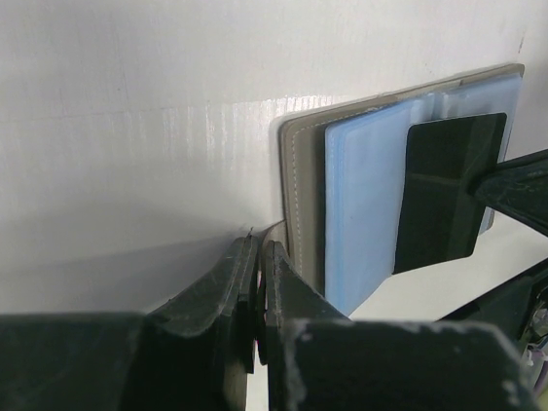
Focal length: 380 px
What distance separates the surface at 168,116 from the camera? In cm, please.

11.3

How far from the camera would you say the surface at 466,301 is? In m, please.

0.295

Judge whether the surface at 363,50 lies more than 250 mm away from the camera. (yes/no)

no

